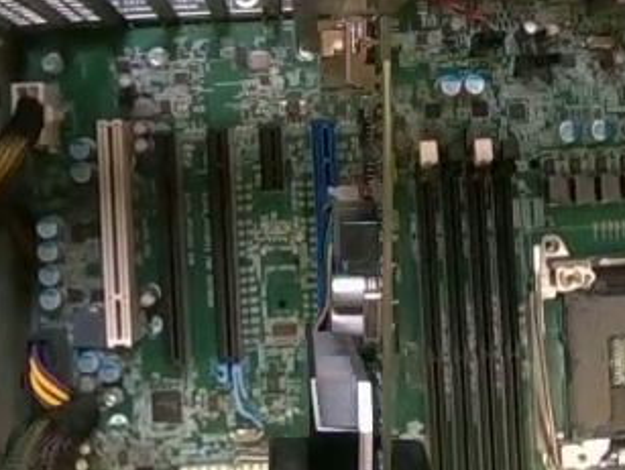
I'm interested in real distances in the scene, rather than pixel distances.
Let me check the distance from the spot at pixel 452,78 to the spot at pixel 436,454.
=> approximately 5.7 inches
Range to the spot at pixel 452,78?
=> approximately 12.2 inches
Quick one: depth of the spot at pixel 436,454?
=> approximately 12.6 inches
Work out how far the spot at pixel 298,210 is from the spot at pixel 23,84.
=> approximately 4.5 inches
